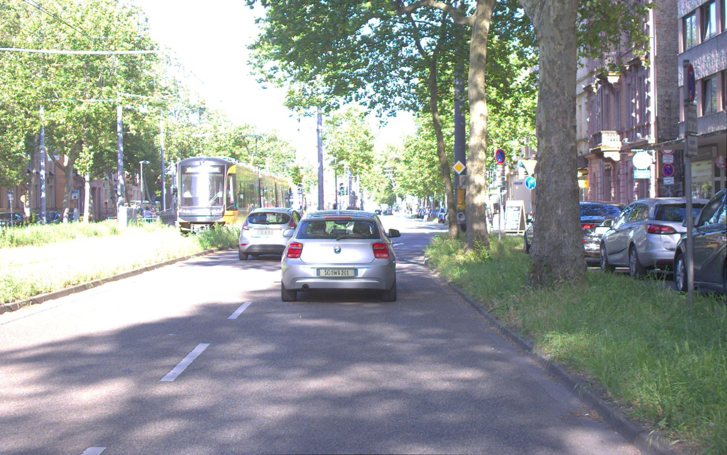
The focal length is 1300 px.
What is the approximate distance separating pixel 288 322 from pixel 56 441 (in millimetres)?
8697

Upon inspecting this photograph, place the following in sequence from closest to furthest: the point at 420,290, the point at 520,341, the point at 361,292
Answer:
the point at 520,341, the point at 361,292, the point at 420,290

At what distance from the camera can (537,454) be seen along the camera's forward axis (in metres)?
8.17

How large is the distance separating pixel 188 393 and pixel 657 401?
3.91 metres

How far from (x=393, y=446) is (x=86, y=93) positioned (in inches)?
2209

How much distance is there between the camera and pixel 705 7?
5057 cm

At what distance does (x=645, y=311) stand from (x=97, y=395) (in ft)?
19.4

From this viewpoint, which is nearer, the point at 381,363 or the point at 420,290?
the point at 381,363

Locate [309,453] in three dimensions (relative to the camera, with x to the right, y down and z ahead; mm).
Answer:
(-318, 1419, 8059)

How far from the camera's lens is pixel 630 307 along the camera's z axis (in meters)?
14.6

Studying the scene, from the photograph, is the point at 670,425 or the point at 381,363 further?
the point at 381,363

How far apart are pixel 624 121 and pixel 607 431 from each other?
61.3 meters

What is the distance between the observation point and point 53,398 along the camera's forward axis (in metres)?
10.4

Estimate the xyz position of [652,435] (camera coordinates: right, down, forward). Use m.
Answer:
(1.85, 1.34, 8.25)

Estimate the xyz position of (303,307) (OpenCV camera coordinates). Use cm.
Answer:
(-85, 126, 1935)

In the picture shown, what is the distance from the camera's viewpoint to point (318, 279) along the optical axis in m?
18.7

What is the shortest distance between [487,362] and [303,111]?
51126mm

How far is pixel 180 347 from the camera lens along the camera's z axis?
14053 millimetres

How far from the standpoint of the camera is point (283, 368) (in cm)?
1219

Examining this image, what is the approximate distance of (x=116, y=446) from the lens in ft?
27.2

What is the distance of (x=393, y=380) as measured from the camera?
11381mm

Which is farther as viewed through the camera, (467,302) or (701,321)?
(467,302)

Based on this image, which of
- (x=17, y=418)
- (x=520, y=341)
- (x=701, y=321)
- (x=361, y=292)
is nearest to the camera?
(x=17, y=418)
